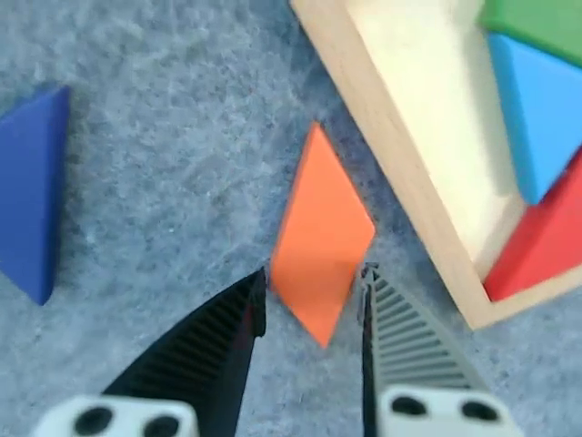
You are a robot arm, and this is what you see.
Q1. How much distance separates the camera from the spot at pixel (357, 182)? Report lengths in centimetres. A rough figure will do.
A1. About 12 centimeters.

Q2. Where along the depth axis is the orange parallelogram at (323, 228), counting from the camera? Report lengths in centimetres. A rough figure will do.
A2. About 12 centimeters.

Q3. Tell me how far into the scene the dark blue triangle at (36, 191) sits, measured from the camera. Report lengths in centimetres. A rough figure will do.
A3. About 10 centimeters.

